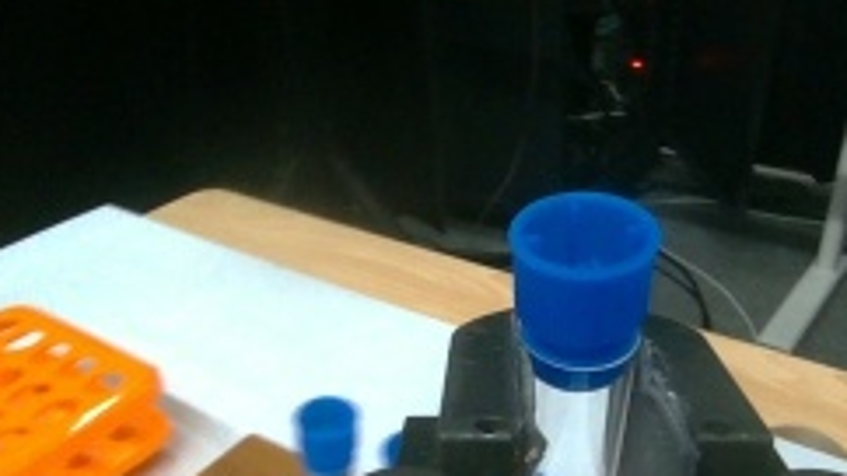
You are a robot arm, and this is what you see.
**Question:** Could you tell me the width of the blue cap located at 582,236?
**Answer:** Somewhere near 1.3 cm.

